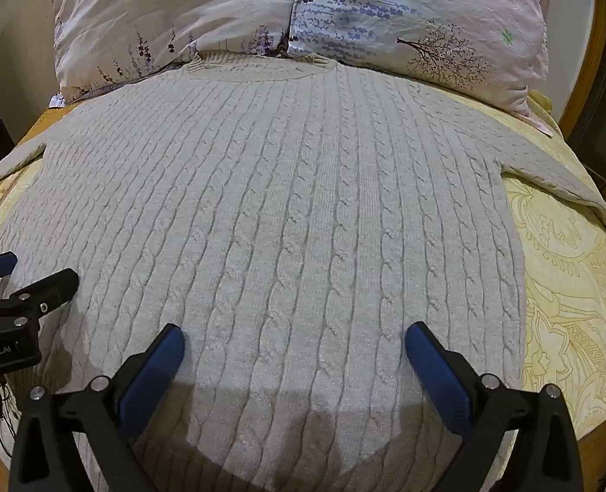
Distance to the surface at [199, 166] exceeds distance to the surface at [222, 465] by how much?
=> 101mm.
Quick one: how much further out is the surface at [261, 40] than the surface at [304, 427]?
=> 204mm.
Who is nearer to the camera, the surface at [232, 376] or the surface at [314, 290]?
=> The surface at [232, 376].
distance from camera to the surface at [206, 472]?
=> 78mm.
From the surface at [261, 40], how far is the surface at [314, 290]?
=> 368mm.
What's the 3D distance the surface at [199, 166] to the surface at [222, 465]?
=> 189mm.
